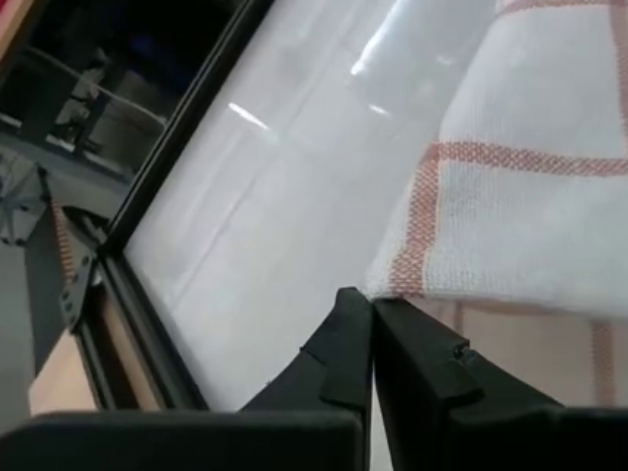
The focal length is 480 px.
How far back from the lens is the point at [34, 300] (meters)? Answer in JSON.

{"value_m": 3.080}

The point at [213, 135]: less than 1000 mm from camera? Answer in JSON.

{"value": true}

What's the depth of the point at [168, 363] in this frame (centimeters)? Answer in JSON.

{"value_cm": 33.6}

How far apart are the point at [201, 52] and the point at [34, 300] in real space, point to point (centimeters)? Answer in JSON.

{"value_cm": 191.2}

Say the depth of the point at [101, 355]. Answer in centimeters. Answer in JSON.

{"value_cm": 39.8}

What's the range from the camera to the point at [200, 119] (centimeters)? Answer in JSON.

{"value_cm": 45.1}

